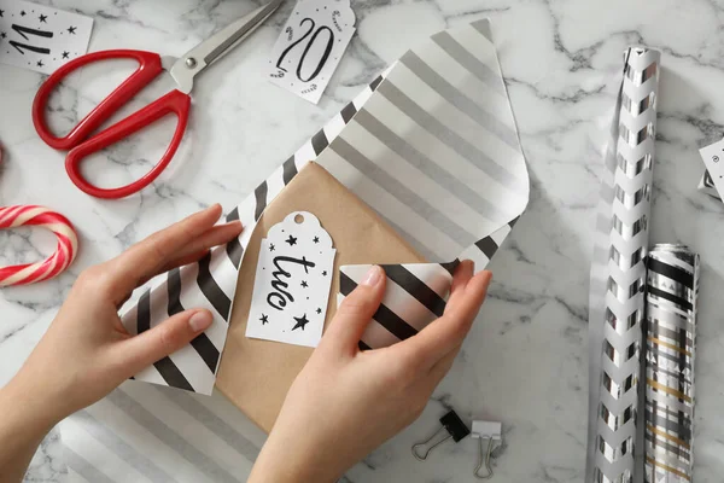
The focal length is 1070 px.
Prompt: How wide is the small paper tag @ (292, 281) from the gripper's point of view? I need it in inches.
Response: 1.7

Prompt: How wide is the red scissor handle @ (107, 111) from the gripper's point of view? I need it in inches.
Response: 3.7

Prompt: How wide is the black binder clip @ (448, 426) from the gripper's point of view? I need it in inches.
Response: 0.8

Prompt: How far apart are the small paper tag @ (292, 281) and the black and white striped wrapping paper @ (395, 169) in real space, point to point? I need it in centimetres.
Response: 10.9

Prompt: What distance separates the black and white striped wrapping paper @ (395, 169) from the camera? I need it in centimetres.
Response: 70.1

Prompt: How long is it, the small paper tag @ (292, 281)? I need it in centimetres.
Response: 7.9

